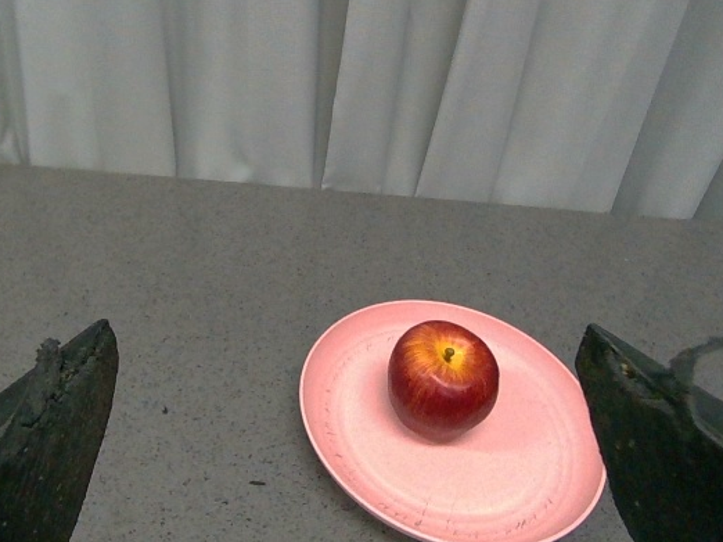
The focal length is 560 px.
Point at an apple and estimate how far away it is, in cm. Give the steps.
Pixel: (441, 366)
Edge pixels: (415, 433), (467, 330)
Size in pixels = sqrt((467 - 415)**2 + (433 - 330)**2) = 115 px
Physical size ~ 8.3 cm
Distance from the camera = focal length * physical size / size in pixels = 560 * 8.3 / 115 = 40.4 cm
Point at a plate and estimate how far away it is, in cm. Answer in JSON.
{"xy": [518, 481], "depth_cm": 38.7}
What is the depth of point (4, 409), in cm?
7.3
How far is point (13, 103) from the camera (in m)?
0.738
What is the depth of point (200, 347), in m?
0.489
